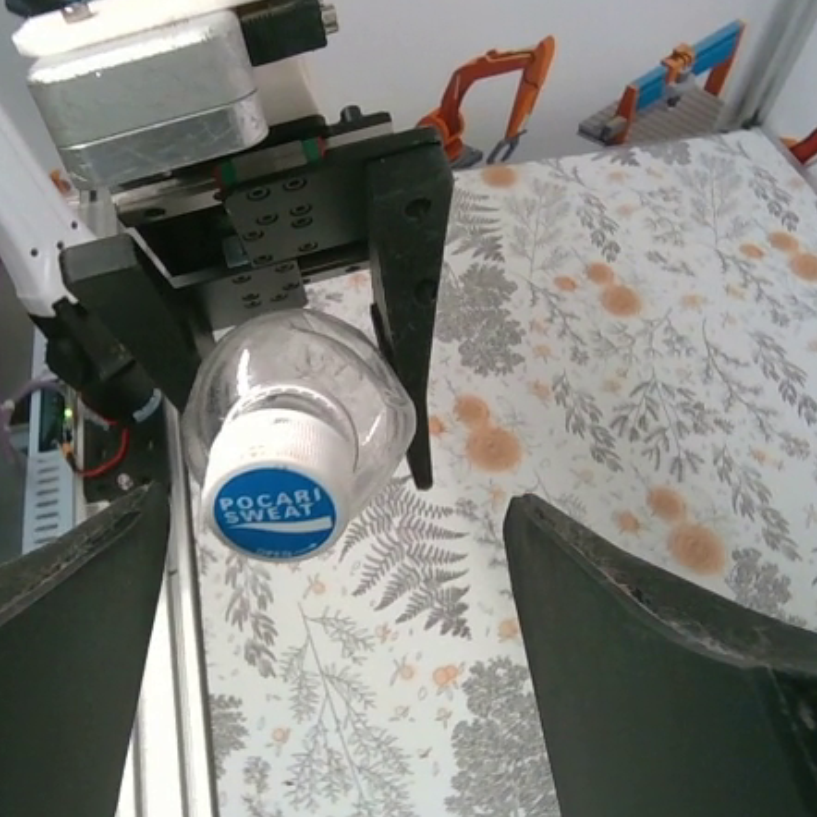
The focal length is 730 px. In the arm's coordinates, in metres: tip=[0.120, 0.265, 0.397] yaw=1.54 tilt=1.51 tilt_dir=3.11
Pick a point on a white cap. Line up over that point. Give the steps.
White cap: at (272, 501)
Where the gripper would land: (335, 508)
Gap right in the picture ≈ -0.012 m
Gap up in the picture ≈ -0.003 m
Picture right, in the arm's axes = (cos(yaw), sin(yaw)) = (cos(1.54), sin(1.54)) = (0.031, 1.000)
Picture up, in the arm's axes = (-sin(yaw), cos(yaw)) = (-1.000, 0.031)
Move = gap right × picture right + gap up × picture up = -0.012 × (0.031, 1.000) + (-0.003) × (-1.000, 0.031) = (0.003, -0.012) m
Target = tip + move = (0.120, 0.265) + (0.003, -0.012) = (0.123, 0.253) m
Distance to move = √(0.003² + (-0.012)²) = 0.012 m
Lined up already (within 0.02 m)? 0.012 < 0.02, so yes
